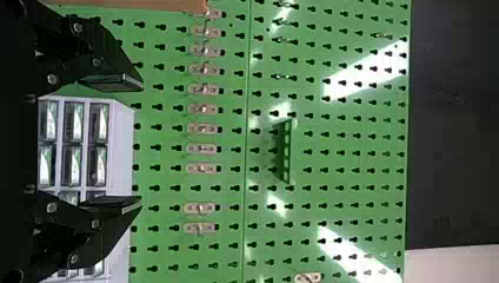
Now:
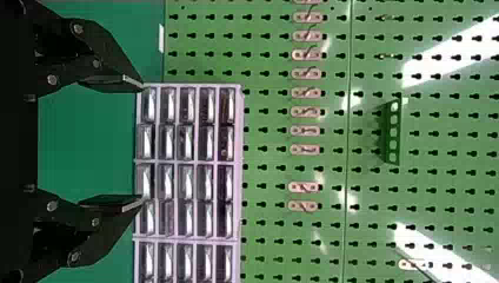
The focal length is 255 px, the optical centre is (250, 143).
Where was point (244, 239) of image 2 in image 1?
[133, 269]
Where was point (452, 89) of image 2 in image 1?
[339, 111]
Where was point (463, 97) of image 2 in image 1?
[348, 118]
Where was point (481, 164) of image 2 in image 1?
[363, 180]
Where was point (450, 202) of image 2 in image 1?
[338, 216]
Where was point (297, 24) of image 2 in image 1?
[194, 37]
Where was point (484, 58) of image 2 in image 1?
[364, 85]
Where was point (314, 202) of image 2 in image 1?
[211, 223]
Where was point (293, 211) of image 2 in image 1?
[189, 234]
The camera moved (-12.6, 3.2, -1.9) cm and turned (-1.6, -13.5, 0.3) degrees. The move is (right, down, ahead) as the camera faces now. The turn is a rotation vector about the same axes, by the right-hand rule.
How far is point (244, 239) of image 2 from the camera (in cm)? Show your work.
Same point in image 1: (133, 269)
Lens distortion: small
Corrected for the turn = (133, 269) rotated by (1.6, 13.5, -0.3) degrees = (201, 252)
Parallax in x = 201 − 244 = -43 px
Pixels from centre = 201 − 250 = -49 px
Depth = (focal length × move right − pixels from centre × move ahead) / parallax = (255 × (-12.6) − (-49) × (-1.9)) / (-43) = (-3213 − 93.1) / (-43) = -3306.1 / (-43) = 76.9 cm
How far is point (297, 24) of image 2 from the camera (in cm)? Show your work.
Same point in image 1: (194, 37)
Lens distortion: small
Corrected for the turn = (194, 37) rotated by (1.6, 13.5, -0.3) degrees = (254, 31)
Parallax in x = 254 − 297 = -43 px
Pixels from centre = 254 − 250 = 4 px
Depth = (focal length × move right − pixels from centre × move ahead) / parallax = (255 × (-12.6) − 4 × (-1.9)) / (-43) = (-3213 − (-7.6)) / (-43) = -3205.4 / (-43) = 74.5 cm
